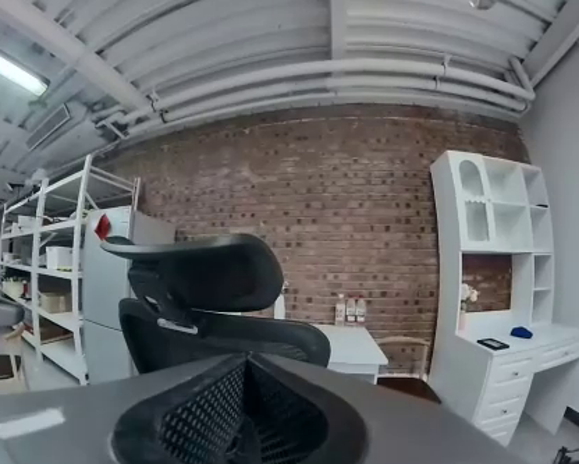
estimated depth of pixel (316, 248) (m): 1.58
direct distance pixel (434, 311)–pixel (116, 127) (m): 3.40
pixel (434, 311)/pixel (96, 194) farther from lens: pixel (96, 194)
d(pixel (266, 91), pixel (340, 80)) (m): 0.58
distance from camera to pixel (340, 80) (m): 1.49
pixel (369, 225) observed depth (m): 1.57
